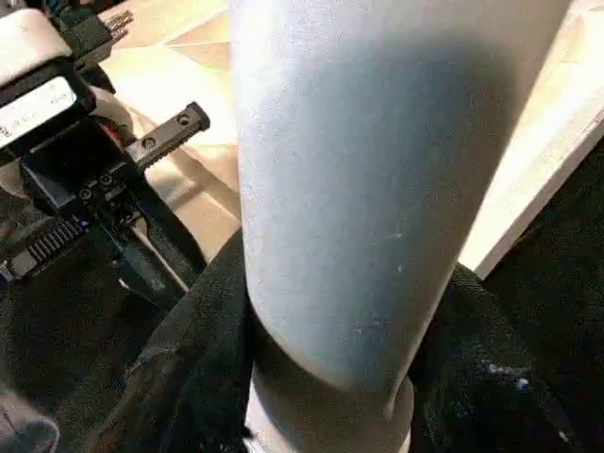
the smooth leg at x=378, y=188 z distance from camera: 0.048 meters
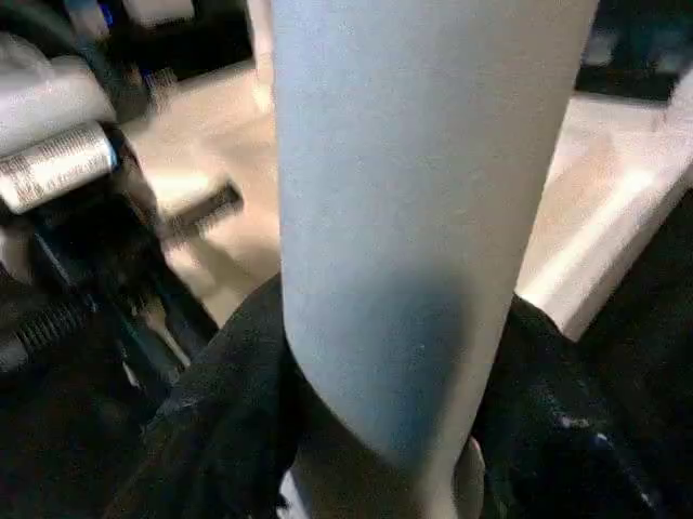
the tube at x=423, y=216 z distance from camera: 0.054 meters
